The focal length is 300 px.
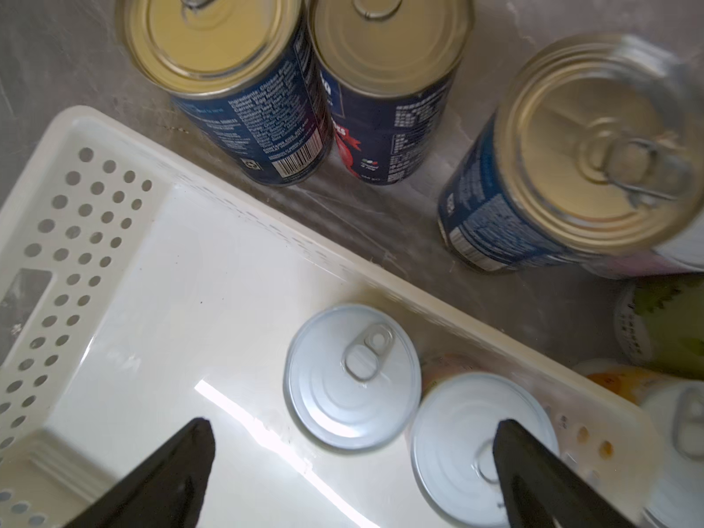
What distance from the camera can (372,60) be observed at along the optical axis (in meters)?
0.133

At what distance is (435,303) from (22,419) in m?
0.294

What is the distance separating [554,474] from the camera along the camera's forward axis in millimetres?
70

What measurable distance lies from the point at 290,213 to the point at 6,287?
0.563 ft

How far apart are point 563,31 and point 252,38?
257 millimetres

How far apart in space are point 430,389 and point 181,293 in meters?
0.195

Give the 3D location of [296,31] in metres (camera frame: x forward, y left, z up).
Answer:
(0.132, 0.025, 0.096)

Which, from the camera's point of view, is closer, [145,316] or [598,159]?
[598,159]

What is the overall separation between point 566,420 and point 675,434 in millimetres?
52

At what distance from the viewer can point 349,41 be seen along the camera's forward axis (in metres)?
0.134

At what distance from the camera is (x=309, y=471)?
216 mm

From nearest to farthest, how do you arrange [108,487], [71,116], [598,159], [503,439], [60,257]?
[503,439]
[598,159]
[71,116]
[60,257]
[108,487]

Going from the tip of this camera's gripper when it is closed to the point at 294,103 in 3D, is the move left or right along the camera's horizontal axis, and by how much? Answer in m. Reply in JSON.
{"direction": "left", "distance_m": 0.030}

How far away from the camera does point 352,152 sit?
0.636 ft

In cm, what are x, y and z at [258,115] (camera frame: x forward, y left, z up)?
(14.8, 4.7, 6.9)

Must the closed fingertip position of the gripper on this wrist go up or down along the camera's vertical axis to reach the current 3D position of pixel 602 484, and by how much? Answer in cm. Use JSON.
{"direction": "down", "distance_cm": 4.5}

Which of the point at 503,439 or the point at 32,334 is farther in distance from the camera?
the point at 32,334

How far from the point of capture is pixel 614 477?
0.136 meters

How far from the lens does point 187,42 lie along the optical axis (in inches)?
5.34

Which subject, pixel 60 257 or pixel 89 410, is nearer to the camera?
pixel 60 257

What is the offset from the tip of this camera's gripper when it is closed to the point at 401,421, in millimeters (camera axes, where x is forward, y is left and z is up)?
(65, -27, -28)

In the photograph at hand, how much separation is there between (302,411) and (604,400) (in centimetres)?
14.6

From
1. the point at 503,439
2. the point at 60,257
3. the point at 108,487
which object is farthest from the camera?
the point at 108,487

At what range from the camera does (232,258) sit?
0.232 meters

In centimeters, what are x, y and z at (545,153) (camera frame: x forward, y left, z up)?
(12.3, -7.9, 4.2)

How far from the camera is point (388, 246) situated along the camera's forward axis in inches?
9.11

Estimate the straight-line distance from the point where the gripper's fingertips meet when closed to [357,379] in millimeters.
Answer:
68
